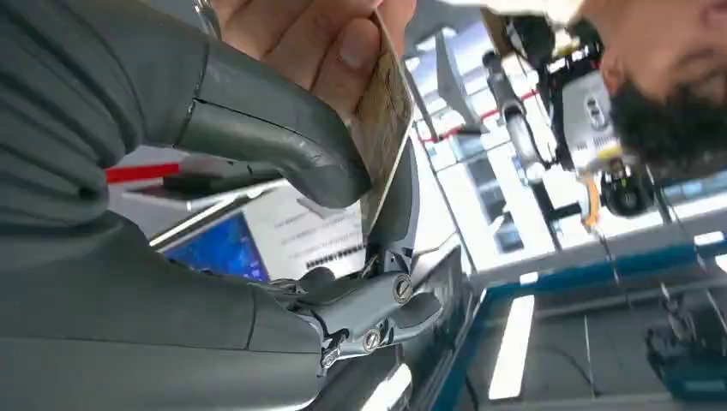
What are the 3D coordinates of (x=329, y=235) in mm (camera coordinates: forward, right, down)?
(4851, -450, 364)

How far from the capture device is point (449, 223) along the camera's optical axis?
464.1 centimetres

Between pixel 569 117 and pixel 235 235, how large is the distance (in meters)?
4.77

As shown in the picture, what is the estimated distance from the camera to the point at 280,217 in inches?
199.85

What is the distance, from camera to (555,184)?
165.58 inches

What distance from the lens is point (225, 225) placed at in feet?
17.56

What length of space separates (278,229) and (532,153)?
4.08 m

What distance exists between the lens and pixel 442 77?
3025mm

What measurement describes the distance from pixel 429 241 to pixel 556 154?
10.265 feet

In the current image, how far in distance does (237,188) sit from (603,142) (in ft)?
4.25

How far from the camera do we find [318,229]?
4.89 m

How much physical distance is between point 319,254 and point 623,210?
385.4cm

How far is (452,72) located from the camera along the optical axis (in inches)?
116.93

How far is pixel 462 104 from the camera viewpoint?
2965 millimetres

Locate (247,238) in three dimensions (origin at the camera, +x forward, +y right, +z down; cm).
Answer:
(526.4, -165.7, 43.3)

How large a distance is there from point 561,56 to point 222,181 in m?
1.36

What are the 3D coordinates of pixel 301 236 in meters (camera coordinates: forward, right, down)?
(4.984, -0.842, 0.386)

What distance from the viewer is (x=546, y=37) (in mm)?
1402
